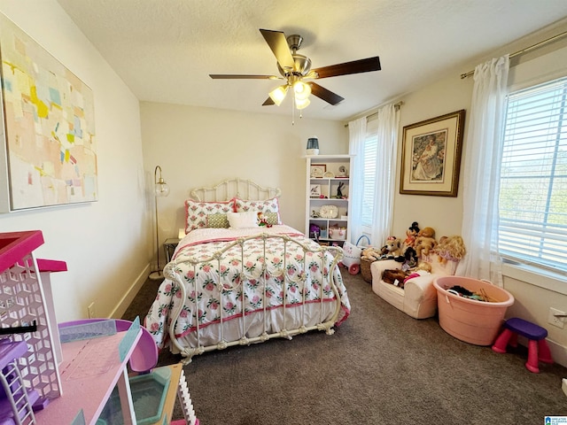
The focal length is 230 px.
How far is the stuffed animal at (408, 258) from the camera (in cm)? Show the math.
Edges: (397, 261), (415, 249)
Actual span: about 25.7 cm
Span in pixels = sqrt((415 - 397)^2 + (261 - 249)^2) = 22 px
Depth = focal length * actual span / span in pixels = 230 * 25.7 / 22 = 268.7 cm
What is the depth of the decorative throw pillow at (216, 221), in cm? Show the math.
Edges: (206, 220), (228, 220)
Actual span: about 30.3 cm
Span in pixels = 228 - 206 = 22 px
Depth = focal length * actual span / span in pixels = 230 * 30.3 / 22 = 316.8 cm
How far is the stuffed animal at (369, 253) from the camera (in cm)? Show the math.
Edges: (361, 254), (380, 255)
Actual span: about 27.1 cm
Span in pixels = sqrt((380 - 361)^2 + (255 - 254)^2) = 19 px
Depth = focal length * actual span / span in pixels = 230 * 27.1 / 19 = 328.1 cm
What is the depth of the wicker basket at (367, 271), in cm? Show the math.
Edges: (366, 259), (366, 282)
Actual span: about 31.7 cm
Span in pixels = 282 - 259 = 23 px
Depth = focal length * actual span / span in pixels = 230 * 31.7 / 23 = 317.0 cm
